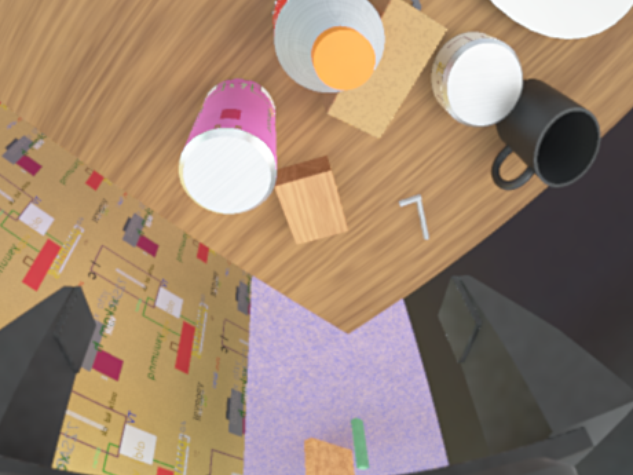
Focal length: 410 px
camera range to the can at (231, 149):
25.0 cm.
distance to the block at (310, 200) minus distance to the box at (392, 70):
8.8 cm.
the hex key at (420, 212) depth from viewpoint:
44.1 cm.
distance from camera to the bottle at (336, 46):
17.5 cm.
depth at pixel (185, 55):
31.8 cm.
lens-to-pixel (358, 460) distance:
245.8 cm.
